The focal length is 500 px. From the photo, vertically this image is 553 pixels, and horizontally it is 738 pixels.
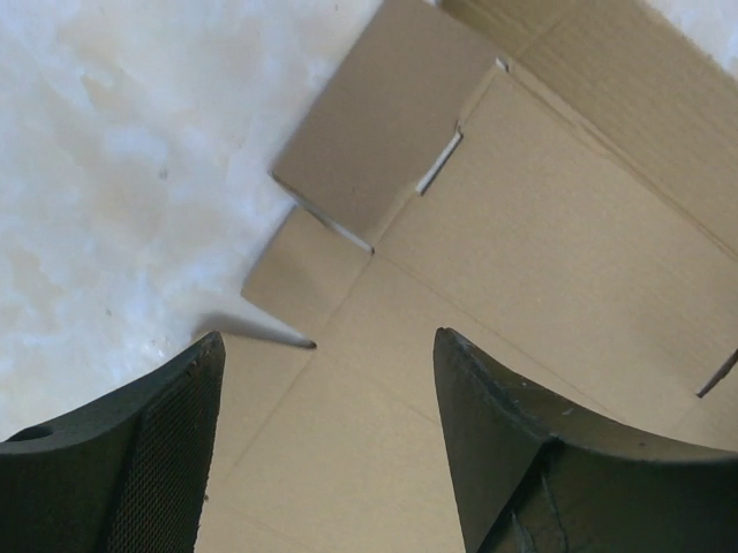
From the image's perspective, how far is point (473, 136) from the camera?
0.694 feet

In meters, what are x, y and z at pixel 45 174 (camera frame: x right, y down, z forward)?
(-0.129, -0.041, 0.188)

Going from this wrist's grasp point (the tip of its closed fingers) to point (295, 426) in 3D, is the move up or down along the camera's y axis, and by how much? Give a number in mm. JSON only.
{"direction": "down", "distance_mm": 51}

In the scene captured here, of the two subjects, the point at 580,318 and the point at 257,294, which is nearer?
the point at 257,294

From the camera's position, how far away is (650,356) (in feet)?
0.819

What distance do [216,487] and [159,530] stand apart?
0.157 metres

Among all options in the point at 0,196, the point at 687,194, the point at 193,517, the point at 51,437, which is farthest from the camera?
the point at 687,194

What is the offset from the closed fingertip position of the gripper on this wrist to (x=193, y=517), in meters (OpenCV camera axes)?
(-0.029, 0.036, -0.039)

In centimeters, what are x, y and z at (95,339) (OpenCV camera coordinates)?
(-11.9, 2.7, 20.6)

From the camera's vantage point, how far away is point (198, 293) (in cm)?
20.9

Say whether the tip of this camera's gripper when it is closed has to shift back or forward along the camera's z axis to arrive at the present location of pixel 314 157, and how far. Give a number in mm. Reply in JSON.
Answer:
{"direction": "forward", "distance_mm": 55}

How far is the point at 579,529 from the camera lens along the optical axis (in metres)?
0.065

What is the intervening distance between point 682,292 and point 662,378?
44 mm

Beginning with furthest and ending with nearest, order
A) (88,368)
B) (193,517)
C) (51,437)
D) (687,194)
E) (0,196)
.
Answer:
(687,194), (88,368), (0,196), (193,517), (51,437)

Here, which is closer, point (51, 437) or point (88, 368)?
point (51, 437)

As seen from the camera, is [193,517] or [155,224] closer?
[193,517]

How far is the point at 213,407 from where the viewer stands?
4.93 inches

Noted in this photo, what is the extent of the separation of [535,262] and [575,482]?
0.568ft

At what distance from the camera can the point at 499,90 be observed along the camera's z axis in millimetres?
209

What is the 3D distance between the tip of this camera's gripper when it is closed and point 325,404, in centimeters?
9.1

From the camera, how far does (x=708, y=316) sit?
0.817 ft

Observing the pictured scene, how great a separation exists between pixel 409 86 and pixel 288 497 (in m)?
0.195

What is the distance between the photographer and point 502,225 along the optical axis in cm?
22.3

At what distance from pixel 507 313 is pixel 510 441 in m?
0.149

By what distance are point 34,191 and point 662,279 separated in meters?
0.278

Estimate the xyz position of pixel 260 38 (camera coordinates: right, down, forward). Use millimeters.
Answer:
(-43, -93, 190)

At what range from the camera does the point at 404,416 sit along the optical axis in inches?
9.33
